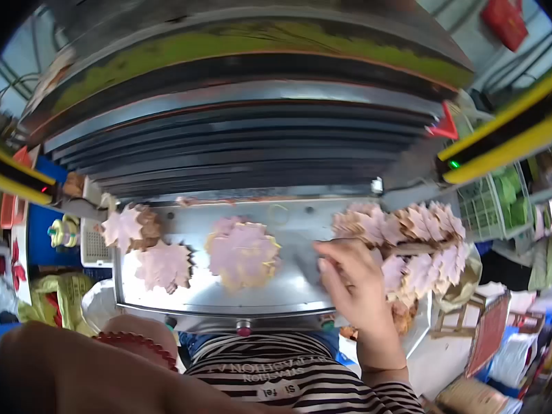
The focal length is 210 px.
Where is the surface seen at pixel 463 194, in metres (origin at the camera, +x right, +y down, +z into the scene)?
(0.666, -0.050, 0.536)

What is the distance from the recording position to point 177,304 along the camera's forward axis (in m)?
0.326

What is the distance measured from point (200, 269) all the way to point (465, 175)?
1.293ft

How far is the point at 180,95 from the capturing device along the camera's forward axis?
0.149 m

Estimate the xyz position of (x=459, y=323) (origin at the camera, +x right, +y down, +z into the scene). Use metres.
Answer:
(1.112, 0.708, 0.776)

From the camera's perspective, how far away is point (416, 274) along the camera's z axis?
281 millimetres

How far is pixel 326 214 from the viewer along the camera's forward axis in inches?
14.37

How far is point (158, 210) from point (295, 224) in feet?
0.818

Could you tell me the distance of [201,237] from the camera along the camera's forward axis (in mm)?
355

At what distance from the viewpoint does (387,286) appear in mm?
291

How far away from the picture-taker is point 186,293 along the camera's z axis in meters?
0.327

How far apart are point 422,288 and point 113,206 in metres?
0.583

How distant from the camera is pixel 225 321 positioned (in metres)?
0.394

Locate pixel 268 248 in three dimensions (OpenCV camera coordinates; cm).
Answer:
(-1.2, 6.1, 30.8)

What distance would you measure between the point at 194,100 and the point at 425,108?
215mm

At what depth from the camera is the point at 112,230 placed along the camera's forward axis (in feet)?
0.903

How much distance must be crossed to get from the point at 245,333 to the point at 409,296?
30.3cm
